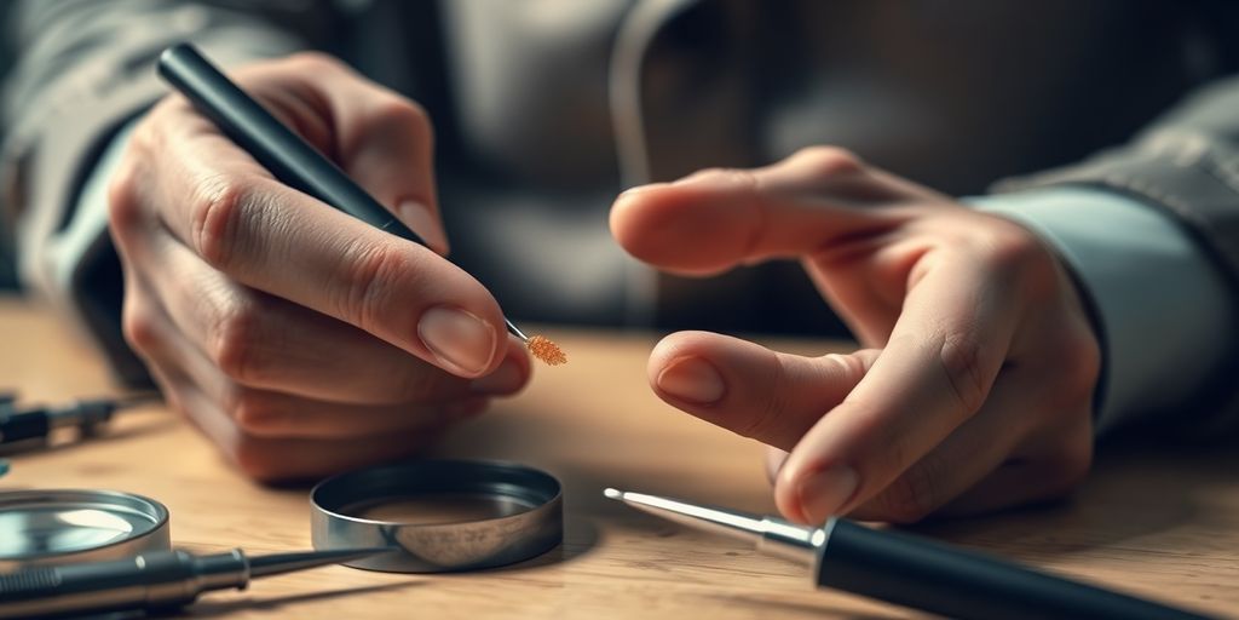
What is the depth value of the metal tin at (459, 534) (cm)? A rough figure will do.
36 cm
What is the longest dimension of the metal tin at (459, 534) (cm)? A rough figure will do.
5 cm
